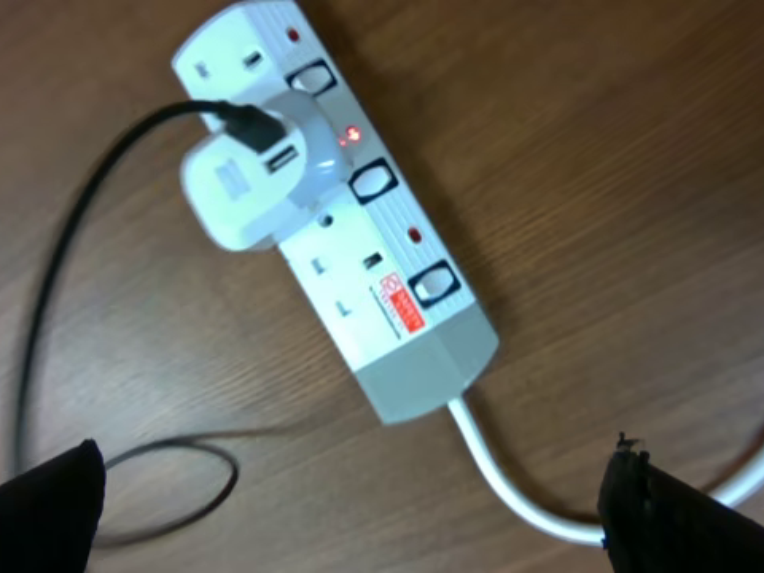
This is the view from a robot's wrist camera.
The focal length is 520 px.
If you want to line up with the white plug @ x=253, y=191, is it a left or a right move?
Left
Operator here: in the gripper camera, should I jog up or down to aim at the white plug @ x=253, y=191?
Up
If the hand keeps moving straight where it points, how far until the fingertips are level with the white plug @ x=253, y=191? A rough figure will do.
13 cm
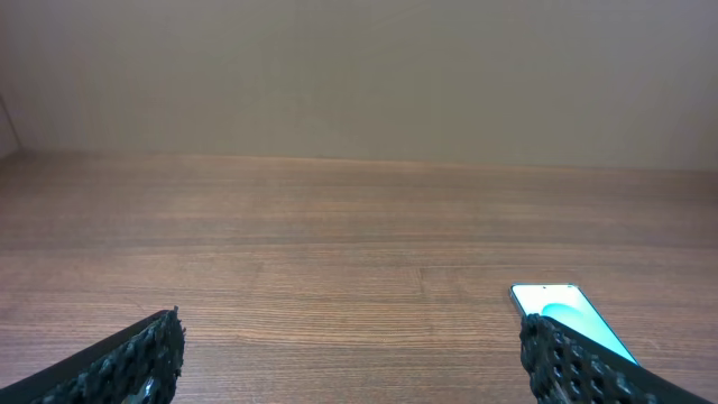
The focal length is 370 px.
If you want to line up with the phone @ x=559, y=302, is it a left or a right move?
Right
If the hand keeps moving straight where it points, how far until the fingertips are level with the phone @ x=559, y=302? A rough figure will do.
19 cm
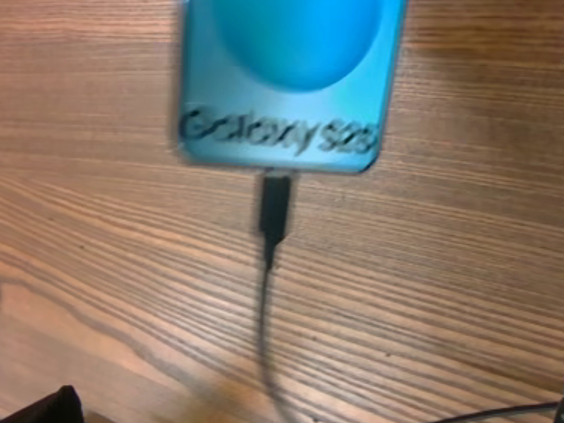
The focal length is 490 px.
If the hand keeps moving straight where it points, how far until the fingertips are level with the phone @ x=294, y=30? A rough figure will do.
8 cm
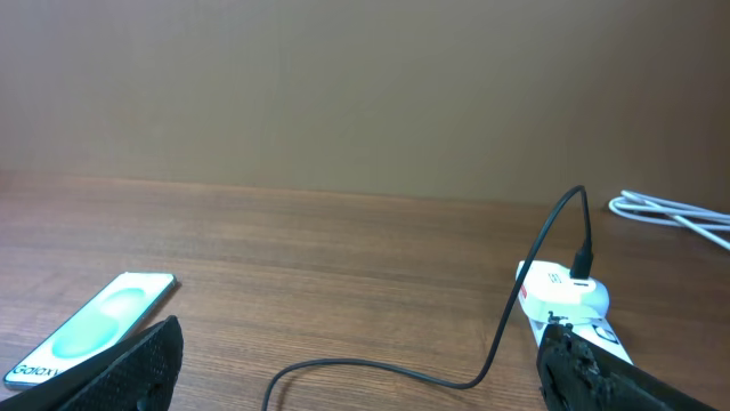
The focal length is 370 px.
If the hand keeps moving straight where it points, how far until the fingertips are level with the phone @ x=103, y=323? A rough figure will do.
19 cm
